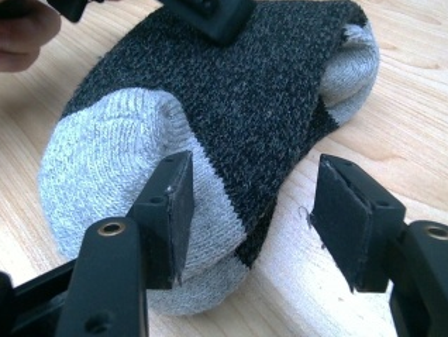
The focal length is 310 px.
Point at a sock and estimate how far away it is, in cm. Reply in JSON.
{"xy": [240, 103], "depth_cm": 13.9}
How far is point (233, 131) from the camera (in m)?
0.134
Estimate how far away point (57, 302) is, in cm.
6.3
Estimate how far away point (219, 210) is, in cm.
12.1
